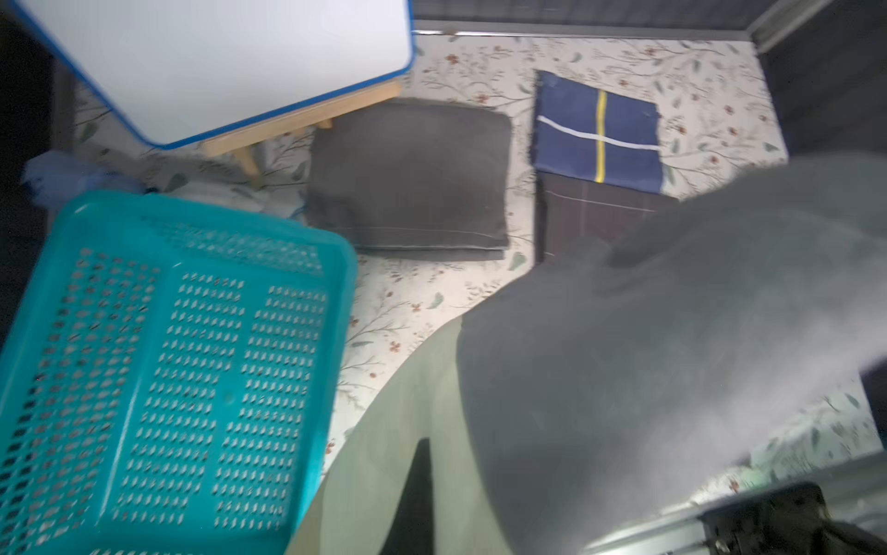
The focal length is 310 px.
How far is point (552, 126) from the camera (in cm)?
47.1
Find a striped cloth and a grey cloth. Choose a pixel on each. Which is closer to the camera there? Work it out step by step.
Striped cloth: pixel (596, 141), depth ≈ 47.7 cm
Grey cloth: pixel (408, 160), depth ≈ 39.6 cm
Depths: 39.6 < 47.7
Answer: grey cloth
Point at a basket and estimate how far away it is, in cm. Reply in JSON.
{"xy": [171, 361], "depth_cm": 35.7}
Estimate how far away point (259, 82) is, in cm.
31.3
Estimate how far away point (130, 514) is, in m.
0.33
